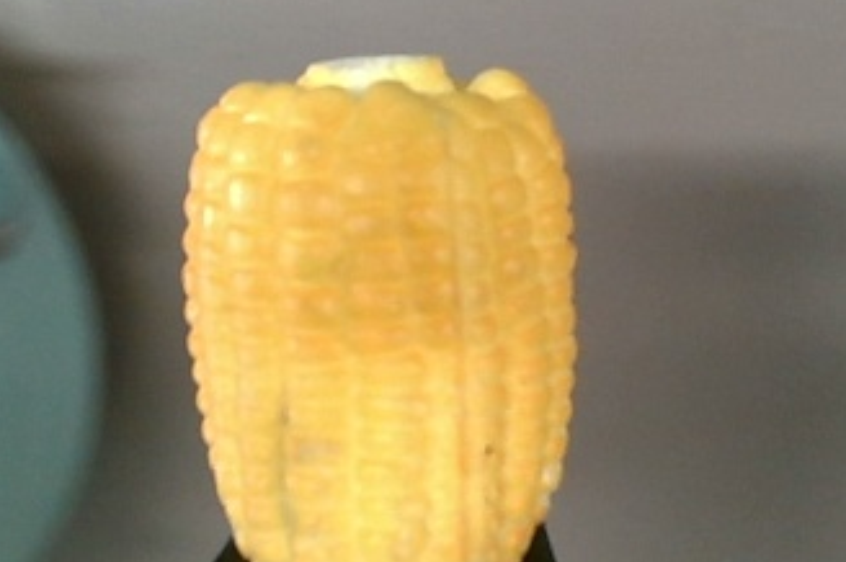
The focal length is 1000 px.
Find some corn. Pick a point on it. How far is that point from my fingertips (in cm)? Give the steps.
Where the fingertips would meet: pixel (405, 537), depth ~ 16.4 cm
Corn: pixel (380, 228), depth ~ 11.5 cm
Forward = object depth - fingertip depth = 11.5 - 16.4 = -4.9 cm
Right of the fingertips ~ 0.0 cm
Down from the fingertips ~ -5.4 cm
Total distance = sqrt(forward**2 + right**2 + down**2) = sqrt((-4.9)**2 + 0.0**2 + (-5.4)**2) = 7.3 cm
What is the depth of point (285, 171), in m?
0.116
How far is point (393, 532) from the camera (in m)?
0.117
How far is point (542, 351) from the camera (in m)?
0.123
